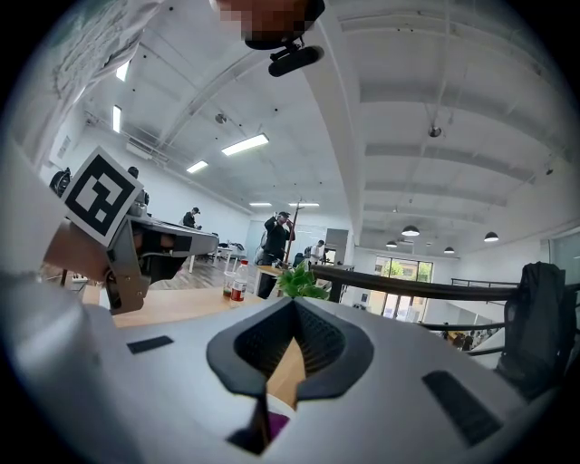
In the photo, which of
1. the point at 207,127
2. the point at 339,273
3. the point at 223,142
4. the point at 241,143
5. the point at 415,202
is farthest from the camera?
the point at 415,202

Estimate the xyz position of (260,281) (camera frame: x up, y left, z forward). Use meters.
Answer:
(-0.769, 0.488, 1.971)

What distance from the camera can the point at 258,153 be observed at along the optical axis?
3.357 m

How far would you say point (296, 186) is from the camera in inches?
186.22

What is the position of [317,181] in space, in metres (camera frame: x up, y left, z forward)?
(1.573, -0.797, 4.212)

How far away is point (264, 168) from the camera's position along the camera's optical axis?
3.980 meters

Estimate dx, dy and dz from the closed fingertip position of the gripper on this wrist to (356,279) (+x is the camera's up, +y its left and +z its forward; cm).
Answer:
(-20.6, -34.4, 55.8)

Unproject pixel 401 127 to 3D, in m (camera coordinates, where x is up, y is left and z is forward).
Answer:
(1.940, -2.044, 1.782)

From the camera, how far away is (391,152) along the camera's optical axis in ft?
7.812

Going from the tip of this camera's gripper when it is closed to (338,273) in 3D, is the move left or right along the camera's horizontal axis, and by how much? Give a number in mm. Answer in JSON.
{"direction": "right", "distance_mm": 258}

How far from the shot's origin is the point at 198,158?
374.5 centimetres

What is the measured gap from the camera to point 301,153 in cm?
315.6

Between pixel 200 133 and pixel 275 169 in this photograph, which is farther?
pixel 275 169

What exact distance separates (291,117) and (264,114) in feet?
1.766

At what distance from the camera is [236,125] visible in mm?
2474

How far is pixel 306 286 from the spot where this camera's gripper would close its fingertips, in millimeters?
400

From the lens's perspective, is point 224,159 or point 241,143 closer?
point 241,143

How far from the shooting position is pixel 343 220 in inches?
193.74

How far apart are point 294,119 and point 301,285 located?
9.610ft

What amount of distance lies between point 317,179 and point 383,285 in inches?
157.07

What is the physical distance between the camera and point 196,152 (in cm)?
347.4

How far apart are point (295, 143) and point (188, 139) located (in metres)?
3.060

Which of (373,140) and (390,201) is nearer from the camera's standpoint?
(373,140)

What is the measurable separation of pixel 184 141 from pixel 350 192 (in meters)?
4.677

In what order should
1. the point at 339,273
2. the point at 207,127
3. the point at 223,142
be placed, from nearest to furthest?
the point at 339,273
the point at 207,127
the point at 223,142

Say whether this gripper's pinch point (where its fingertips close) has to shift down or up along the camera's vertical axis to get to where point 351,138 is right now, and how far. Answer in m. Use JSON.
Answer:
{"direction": "up", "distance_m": 0.892}

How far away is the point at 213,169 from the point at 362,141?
4.824 meters
